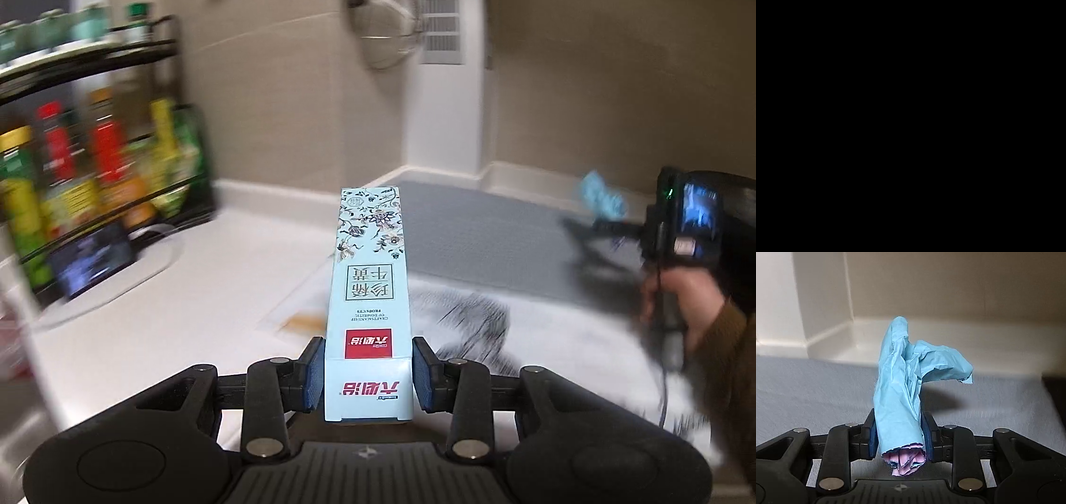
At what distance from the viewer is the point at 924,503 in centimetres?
5.3

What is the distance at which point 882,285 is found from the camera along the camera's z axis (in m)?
0.436

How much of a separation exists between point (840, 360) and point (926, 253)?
0.839 ft

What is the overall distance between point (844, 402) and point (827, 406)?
2.2 cm

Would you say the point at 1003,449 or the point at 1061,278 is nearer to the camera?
the point at 1003,449

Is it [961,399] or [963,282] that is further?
[963,282]

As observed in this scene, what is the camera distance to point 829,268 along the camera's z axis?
1.300 feet

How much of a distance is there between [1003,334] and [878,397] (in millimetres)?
333

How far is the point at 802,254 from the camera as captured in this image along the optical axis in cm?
32.9

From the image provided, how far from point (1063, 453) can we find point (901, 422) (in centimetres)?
13.8

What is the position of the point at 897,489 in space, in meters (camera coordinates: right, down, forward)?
(-0.003, 0.030, 0.058)

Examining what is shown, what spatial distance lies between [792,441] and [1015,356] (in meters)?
0.402

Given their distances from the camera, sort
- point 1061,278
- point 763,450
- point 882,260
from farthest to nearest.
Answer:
point 882,260 → point 1061,278 → point 763,450

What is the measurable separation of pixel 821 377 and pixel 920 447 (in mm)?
249

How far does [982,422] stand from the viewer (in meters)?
0.227

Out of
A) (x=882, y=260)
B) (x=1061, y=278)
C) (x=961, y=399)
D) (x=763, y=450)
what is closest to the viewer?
(x=763, y=450)

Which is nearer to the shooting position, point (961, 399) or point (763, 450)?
point (763, 450)

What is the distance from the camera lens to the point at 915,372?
0.490 ft

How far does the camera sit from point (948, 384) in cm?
29.6

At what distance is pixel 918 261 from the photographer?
39.3cm

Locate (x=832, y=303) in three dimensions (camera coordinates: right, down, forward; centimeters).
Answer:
(-14.9, -13.9, 42.0)

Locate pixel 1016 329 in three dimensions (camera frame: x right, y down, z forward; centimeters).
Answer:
(18.6, -8.2, 38.6)

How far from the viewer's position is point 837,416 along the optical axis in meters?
0.247
